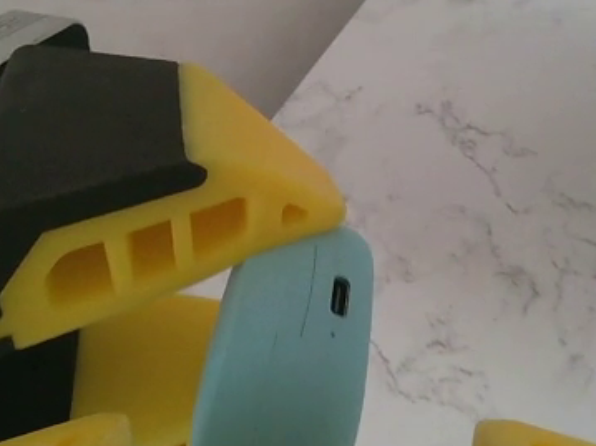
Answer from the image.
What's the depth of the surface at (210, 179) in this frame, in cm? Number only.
10.1
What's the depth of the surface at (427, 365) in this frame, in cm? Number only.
27.8
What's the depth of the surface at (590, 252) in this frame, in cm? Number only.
25.2
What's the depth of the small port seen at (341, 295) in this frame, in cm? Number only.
11.6
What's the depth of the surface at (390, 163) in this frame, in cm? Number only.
36.8
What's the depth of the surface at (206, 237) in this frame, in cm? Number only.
11.0
